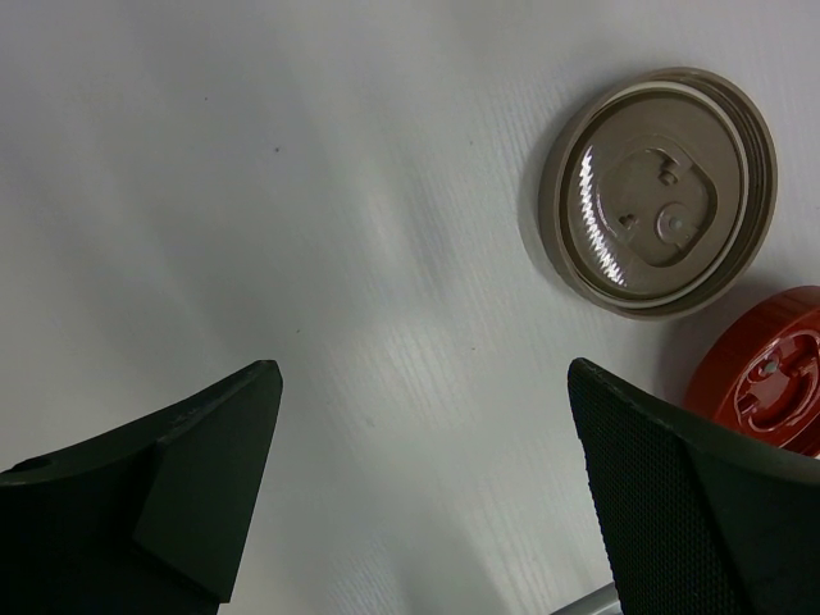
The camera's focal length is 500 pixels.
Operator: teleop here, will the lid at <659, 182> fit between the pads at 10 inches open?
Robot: Yes.
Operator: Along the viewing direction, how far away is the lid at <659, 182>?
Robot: Roughly 9.5 inches.
